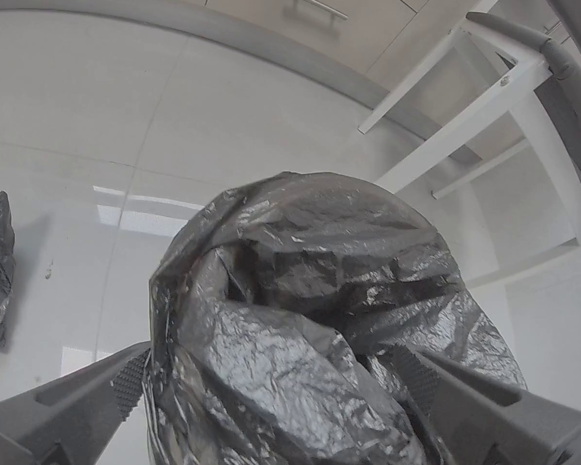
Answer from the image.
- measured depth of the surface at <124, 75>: 38.6 centimetres
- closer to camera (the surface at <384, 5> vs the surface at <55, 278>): The surface at <55, 278>
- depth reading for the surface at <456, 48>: 42.1 centimetres
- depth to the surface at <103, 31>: 39.5 centimetres
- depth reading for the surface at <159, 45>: 45.9 centimetres
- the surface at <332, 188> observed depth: 14.8 centimetres
